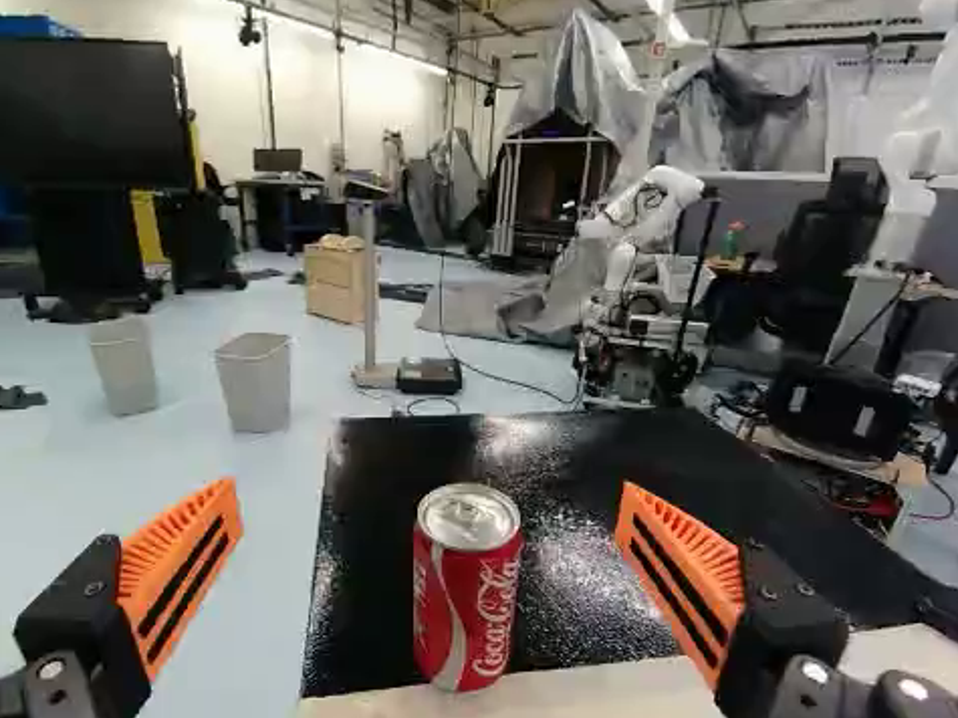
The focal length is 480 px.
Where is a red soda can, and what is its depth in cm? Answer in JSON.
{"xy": [468, 597], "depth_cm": 24.6}
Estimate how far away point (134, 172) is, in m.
3.166
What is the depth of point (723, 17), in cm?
641.8
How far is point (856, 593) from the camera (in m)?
0.345
